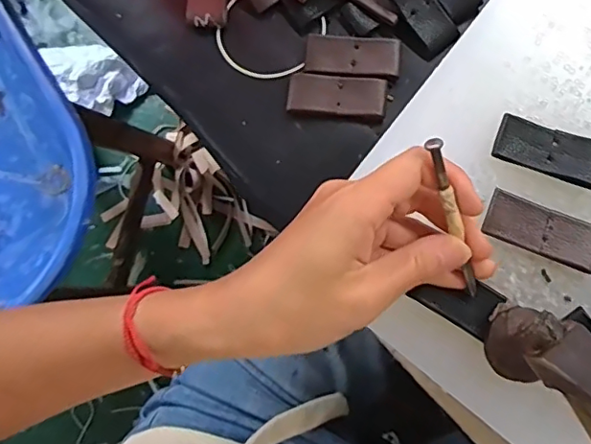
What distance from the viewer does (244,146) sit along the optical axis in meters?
0.36

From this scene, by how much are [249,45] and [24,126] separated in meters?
0.41

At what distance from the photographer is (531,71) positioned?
11.45 inches

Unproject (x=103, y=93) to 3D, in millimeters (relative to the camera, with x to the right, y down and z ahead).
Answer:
(-358, -254, 1103)

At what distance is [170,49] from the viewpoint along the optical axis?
1.242 ft

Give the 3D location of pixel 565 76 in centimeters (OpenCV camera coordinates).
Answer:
(15.6, -8.3, 28.7)

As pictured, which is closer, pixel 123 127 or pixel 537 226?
pixel 537 226

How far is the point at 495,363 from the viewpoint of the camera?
0.28m

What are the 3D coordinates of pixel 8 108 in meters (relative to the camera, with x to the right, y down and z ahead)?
(-0.320, -0.136, 0.679)

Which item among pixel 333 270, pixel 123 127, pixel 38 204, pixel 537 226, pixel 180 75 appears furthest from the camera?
pixel 123 127

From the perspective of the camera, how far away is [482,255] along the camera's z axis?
26.3 centimetres

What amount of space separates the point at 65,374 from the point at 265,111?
0.18 metres

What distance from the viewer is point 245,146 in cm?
36.3

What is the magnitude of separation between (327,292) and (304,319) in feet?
0.05

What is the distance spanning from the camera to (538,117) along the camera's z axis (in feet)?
0.95

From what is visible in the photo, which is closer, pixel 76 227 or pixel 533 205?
pixel 533 205

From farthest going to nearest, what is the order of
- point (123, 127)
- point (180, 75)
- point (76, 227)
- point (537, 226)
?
1. point (123, 127)
2. point (76, 227)
3. point (180, 75)
4. point (537, 226)

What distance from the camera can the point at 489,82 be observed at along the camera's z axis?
0.29 meters

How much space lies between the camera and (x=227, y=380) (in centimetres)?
46.0

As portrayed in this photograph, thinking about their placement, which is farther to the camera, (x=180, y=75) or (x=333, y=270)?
(x=180, y=75)

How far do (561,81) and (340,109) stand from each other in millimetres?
138

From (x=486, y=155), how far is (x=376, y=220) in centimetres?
9.4

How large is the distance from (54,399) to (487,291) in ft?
0.73
